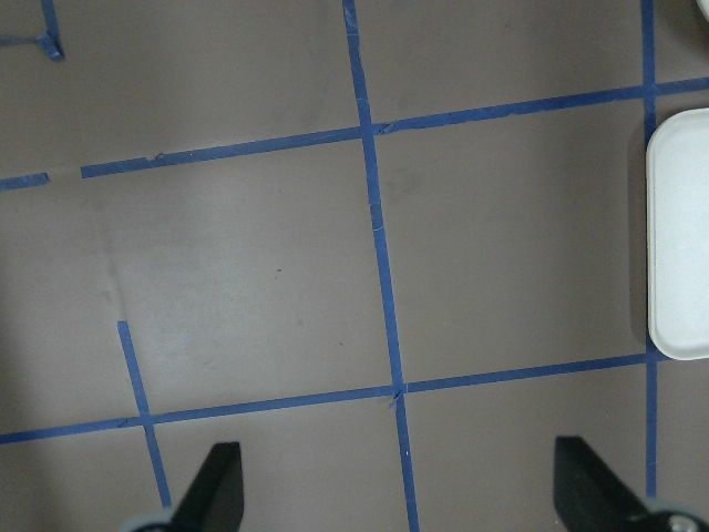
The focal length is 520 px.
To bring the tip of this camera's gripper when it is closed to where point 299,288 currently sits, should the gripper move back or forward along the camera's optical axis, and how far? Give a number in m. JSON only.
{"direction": "forward", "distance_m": 0.309}

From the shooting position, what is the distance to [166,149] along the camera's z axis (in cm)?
44.1

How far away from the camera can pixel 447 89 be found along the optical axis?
1.409 feet

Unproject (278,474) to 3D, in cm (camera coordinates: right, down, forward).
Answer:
(-7.8, 20.8, 51.4)

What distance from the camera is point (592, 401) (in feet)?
1.617

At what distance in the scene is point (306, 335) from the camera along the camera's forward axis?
48.0 centimetres

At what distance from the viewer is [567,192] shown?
448mm

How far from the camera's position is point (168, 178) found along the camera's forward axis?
0.446 meters

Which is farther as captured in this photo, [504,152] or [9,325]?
[9,325]

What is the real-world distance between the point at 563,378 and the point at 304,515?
0.292 m

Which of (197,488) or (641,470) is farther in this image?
(641,470)

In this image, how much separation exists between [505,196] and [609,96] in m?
0.117

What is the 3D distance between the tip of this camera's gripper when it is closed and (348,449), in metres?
0.368

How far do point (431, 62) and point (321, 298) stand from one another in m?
0.224

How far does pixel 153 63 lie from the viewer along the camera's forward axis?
1.397ft

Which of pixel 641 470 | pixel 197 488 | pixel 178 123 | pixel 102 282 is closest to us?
pixel 197 488

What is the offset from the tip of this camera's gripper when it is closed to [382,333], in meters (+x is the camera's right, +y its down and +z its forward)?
(0.012, 0.005, 0.319)

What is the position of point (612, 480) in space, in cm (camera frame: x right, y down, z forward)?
(5.9, 5.0, 11.9)

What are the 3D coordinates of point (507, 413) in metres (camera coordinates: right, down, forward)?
(0.145, 0.142, 0.496)

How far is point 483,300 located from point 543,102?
0.178 metres

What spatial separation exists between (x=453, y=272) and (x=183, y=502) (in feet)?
1.233

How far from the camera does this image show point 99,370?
19.25 inches

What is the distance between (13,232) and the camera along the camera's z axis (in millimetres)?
457

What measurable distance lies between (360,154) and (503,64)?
0.138 m

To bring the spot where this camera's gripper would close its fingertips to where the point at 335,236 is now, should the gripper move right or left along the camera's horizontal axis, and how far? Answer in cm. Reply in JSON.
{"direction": "left", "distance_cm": 3.1}

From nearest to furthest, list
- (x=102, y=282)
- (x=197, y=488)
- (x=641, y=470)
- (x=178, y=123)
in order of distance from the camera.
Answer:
1. (x=197, y=488)
2. (x=178, y=123)
3. (x=102, y=282)
4. (x=641, y=470)

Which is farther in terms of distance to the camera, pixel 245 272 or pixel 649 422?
pixel 649 422
